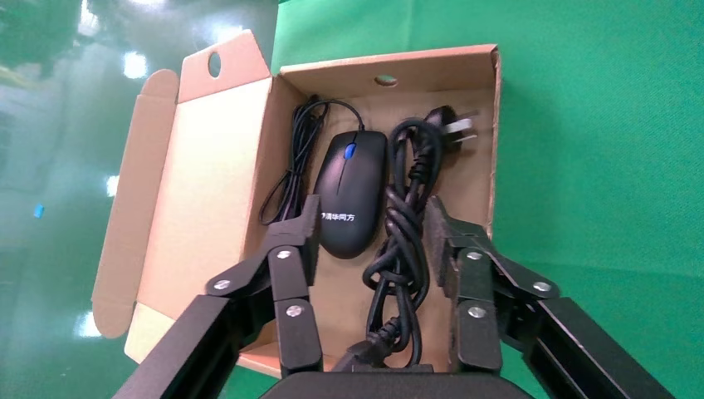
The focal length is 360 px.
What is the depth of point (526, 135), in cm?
25.9
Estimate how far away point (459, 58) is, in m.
0.239
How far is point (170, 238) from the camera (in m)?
0.371
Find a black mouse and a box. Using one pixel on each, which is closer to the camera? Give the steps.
Black mouse: at (350, 183), depth ≈ 27.6 cm
Box: at (159, 265), depth ≈ 37.2 cm
Compare the depths: 27.6 < 37.2
Closer: black mouse
